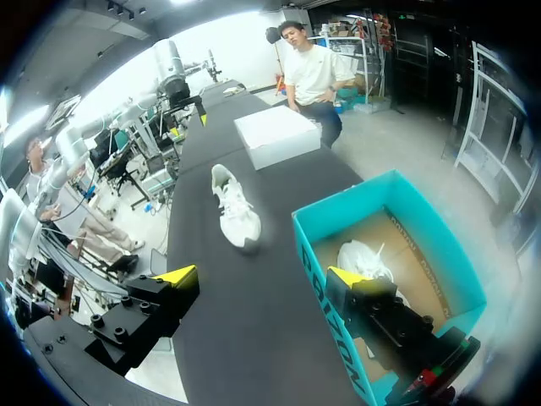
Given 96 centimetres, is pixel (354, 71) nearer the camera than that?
no

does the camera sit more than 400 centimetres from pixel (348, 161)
no

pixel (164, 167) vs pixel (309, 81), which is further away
pixel (164, 167)

